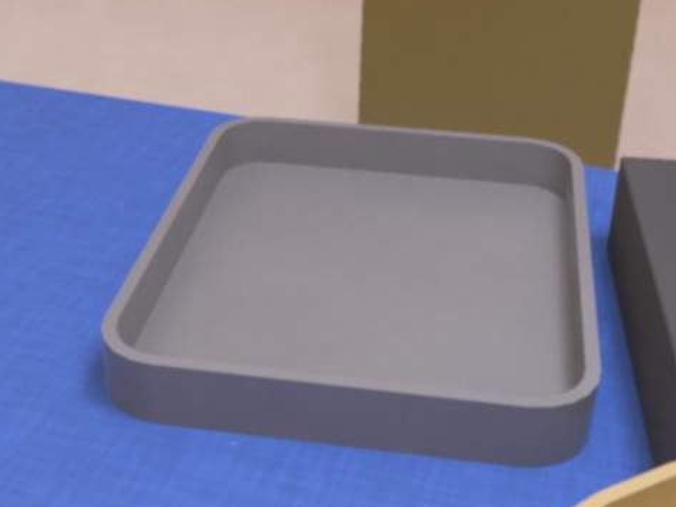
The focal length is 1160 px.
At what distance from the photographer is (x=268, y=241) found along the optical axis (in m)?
0.51

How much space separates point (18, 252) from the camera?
50.1cm

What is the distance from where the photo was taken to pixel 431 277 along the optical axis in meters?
0.49

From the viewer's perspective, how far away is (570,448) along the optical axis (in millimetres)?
392

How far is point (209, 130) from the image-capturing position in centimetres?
61.4

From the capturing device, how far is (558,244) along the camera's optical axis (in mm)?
514

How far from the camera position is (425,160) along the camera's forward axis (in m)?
0.56

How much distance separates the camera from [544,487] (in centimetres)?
38.3

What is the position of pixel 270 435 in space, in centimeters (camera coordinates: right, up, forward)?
(-2.3, -6.2, 40.0)
